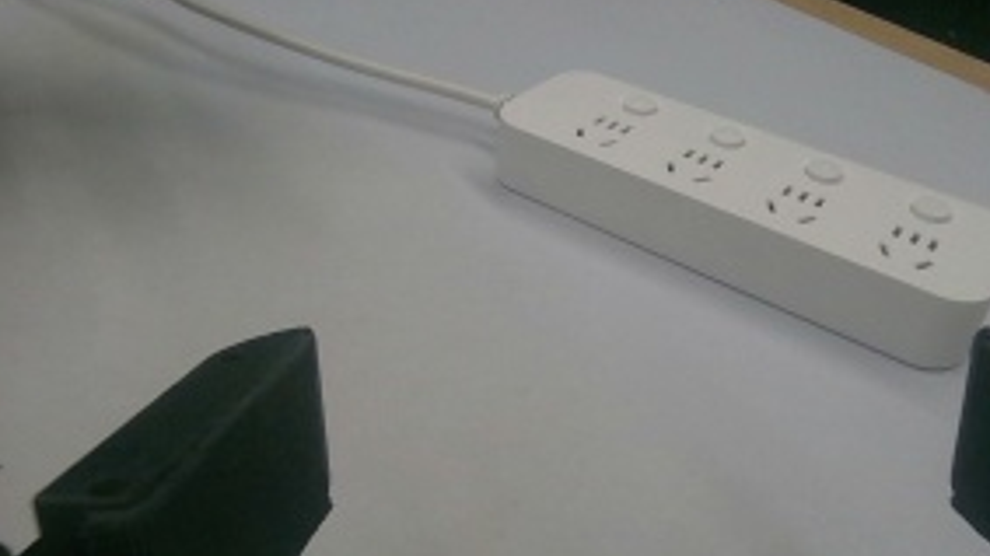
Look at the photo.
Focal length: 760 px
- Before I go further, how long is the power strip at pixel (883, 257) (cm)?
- 19.6 cm
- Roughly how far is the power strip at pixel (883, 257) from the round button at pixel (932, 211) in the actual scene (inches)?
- 1.5 in
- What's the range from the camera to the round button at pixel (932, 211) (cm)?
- 27.5 cm
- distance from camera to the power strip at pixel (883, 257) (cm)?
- 25.5 cm
